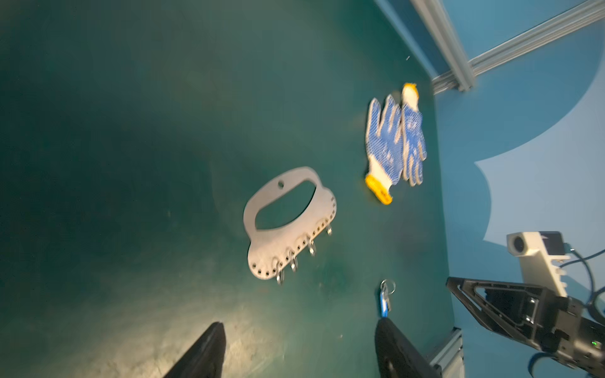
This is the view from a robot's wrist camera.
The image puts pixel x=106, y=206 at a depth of 14.3 centimeters.
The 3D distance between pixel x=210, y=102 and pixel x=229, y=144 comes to 3.8 centimeters.
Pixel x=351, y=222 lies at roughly 32.2 centimeters from the camera.
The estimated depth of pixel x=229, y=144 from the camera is 20.4 centimeters.
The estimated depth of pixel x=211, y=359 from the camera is 7.7 centimeters.
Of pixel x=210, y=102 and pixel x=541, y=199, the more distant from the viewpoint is pixel x=541, y=199.
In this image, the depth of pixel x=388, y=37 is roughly 46.6 centimeters.
